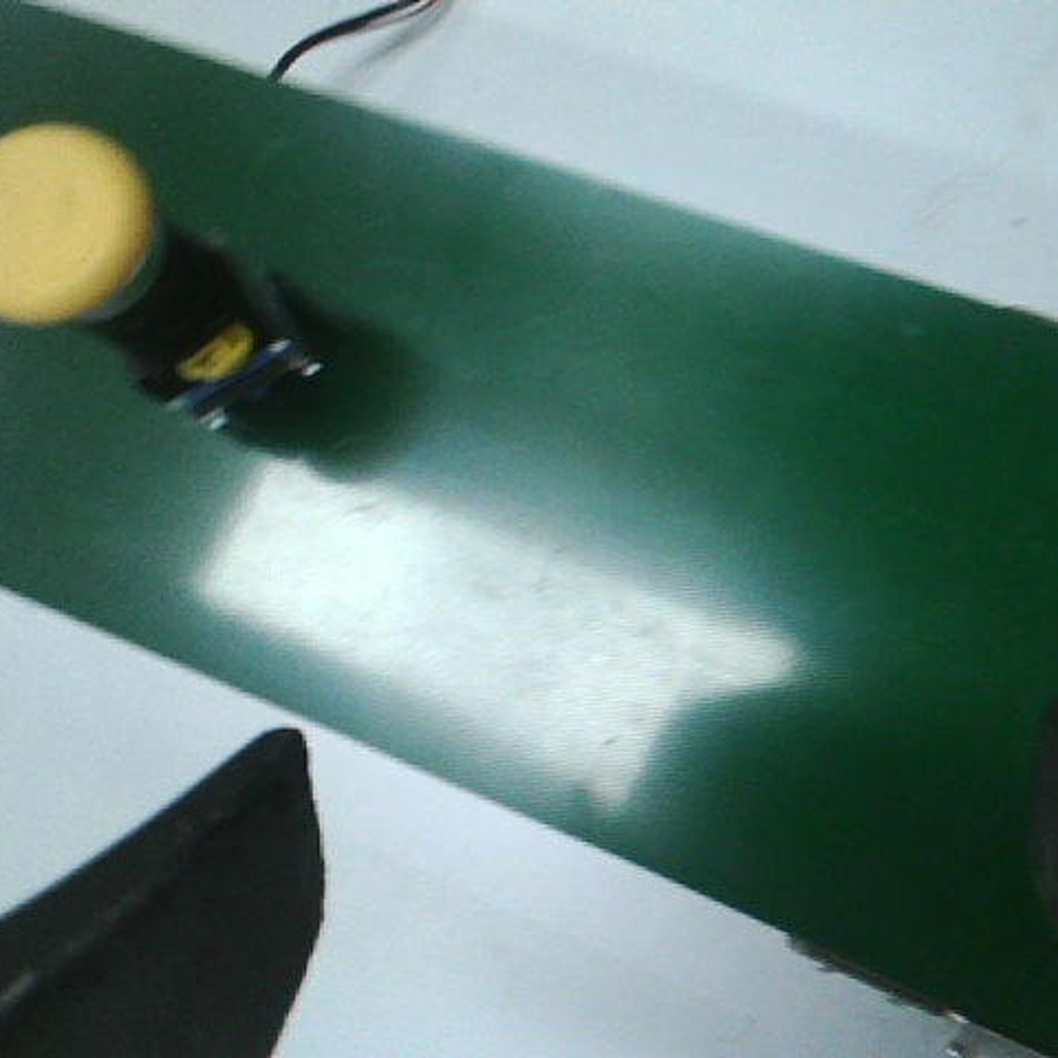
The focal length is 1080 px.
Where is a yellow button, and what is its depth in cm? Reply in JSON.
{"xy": [58, 197], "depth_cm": 18.3}
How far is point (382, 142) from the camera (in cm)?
26.9
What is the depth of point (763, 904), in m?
0.227
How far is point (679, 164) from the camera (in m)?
0.339
